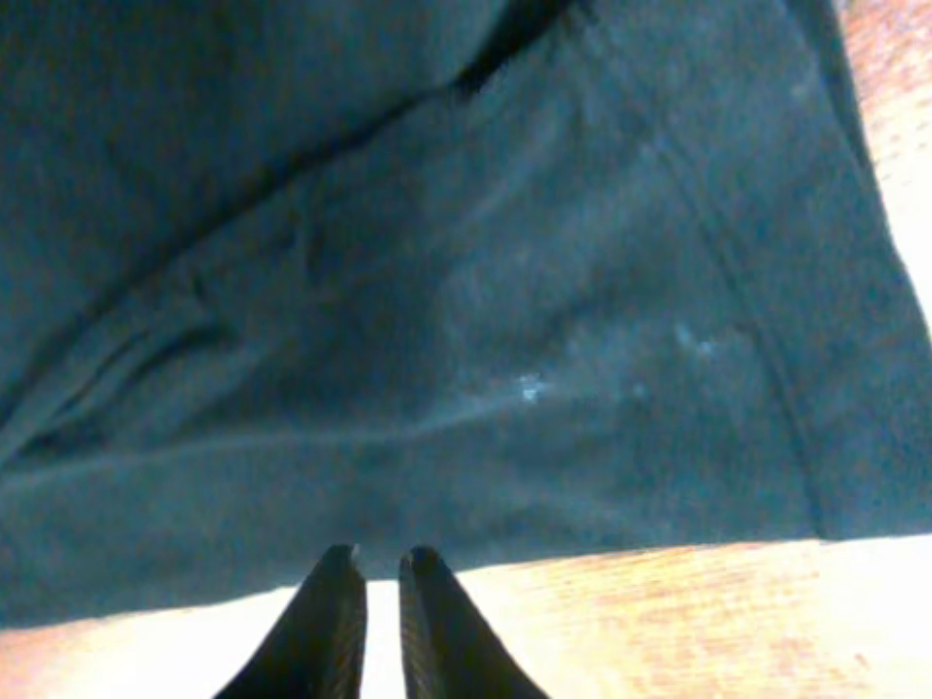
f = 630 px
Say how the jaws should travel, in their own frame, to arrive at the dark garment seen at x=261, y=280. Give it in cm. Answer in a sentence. The arm brings its fingertips to the dark garment seen at x=261, y=280 by translating the gripper 3.0 cm left, 2.1 cm up and 7.9 cm forward.
